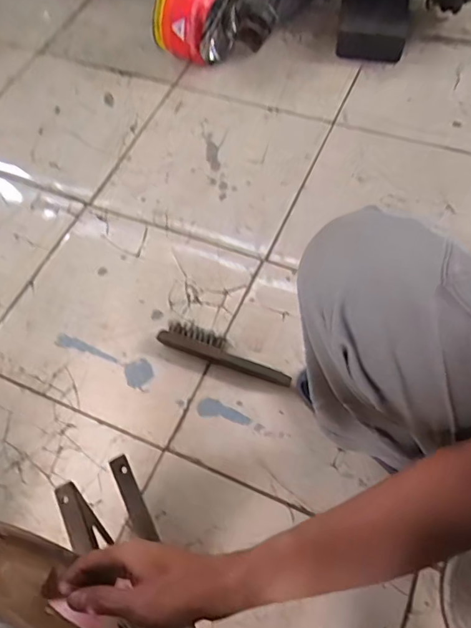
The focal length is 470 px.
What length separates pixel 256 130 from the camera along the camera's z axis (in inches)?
44.04

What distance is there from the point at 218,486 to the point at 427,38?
115.8 centimetres

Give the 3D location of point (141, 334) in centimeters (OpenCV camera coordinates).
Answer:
(-17.0, 3.9, 85.2)

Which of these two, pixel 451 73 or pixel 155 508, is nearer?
pixel 155 508

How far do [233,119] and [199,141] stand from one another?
0.333 ft

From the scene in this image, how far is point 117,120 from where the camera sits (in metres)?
1.176

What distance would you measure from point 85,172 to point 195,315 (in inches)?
17.94

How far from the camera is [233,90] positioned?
1199 mm

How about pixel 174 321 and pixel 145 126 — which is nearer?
pixel 174 321

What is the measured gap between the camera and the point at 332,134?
3.592 ft

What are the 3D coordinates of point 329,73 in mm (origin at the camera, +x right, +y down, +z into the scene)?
(222, -570, 1193)

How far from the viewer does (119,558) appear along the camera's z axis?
366mm

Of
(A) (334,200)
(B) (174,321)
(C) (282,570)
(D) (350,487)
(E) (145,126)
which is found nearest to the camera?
(C) (282,570)

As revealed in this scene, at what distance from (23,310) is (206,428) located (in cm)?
43.5

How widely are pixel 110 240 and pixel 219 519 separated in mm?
593

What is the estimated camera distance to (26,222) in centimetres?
100.9

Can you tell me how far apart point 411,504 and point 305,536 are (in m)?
0.087

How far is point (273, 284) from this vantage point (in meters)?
0.893

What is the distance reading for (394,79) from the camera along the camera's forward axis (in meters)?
1.139

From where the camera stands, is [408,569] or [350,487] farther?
[350,487]

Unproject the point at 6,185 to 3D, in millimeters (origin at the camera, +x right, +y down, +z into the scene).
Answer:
(-504, -279, 1054)

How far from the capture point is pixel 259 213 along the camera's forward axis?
100.3 cm

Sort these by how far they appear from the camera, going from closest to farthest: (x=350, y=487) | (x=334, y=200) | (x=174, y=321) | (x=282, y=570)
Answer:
(x=282, y=570) → (x=350, y=487) → (x=174, y=321) → (x=334, y=200)
